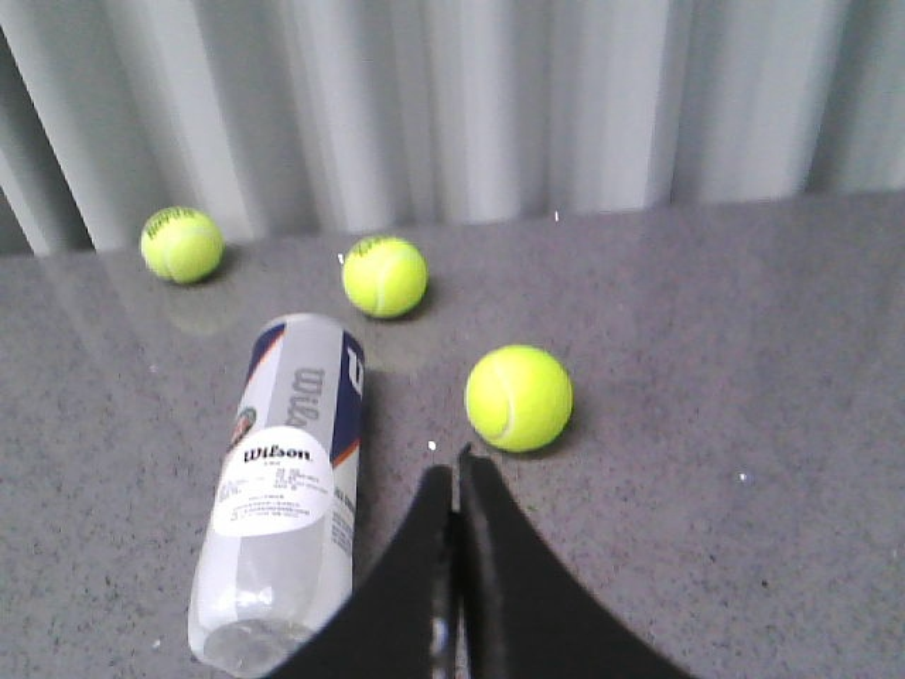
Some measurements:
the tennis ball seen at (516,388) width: 7 centimetres
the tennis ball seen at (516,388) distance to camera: 41 centimetres
